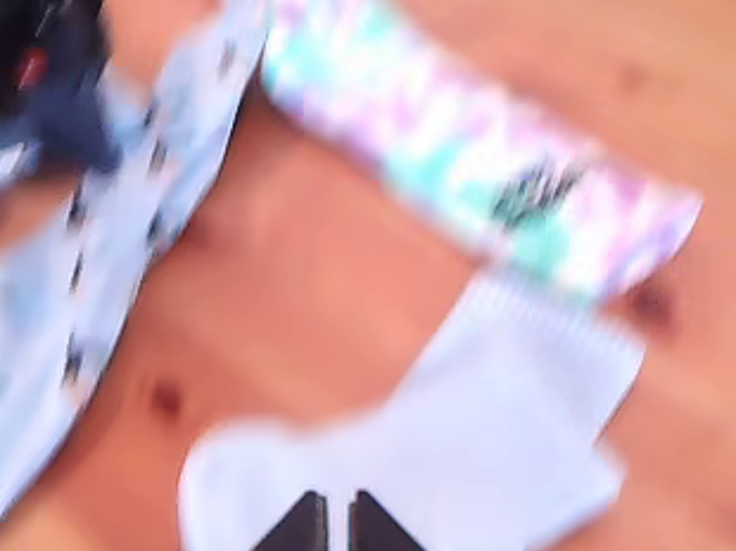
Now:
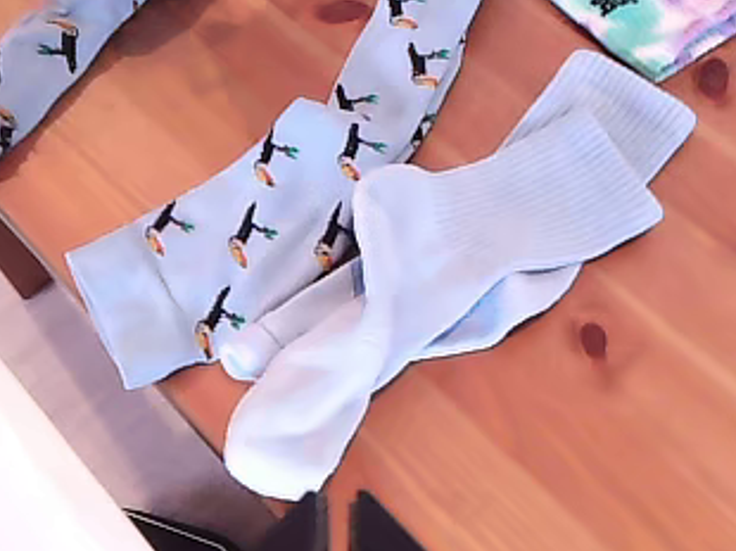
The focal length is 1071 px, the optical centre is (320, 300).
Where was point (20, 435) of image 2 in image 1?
out of view
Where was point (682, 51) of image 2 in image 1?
[609, 277]
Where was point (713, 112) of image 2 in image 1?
[660, 350]
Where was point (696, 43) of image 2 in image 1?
[625, 268]
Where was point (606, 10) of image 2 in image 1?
[508, 230]
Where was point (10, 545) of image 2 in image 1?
out of view
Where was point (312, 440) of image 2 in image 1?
out of view
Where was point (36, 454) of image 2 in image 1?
out of view
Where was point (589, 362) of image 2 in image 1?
out of view
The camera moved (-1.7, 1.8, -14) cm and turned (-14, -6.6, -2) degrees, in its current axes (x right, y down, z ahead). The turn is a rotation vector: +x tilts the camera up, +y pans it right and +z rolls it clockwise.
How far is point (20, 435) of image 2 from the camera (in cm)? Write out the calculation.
Same point in image 1: out of view, so can't triangulate
Estimated depth ≈ 44.9 cm
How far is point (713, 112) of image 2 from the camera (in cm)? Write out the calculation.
Same point in image 1: (660, 350)
Lens distortion: small
With the camera's turn undone = (660, 350) rotated by (14, 6.6, 2) degrees = (812, 96)
Disparity in x = 812 - 713 = 99 px
Pixels from centre = 812 - 320 = 492 px
Depth = (focal length * move right - pixels from centre * move ahead) / disparity = (1071 * (-1.7) - 492 * (-14)) / 99 = (-1820.7 - (-6888)) / 99 = 5067.3 / 99 = 51.2 cm
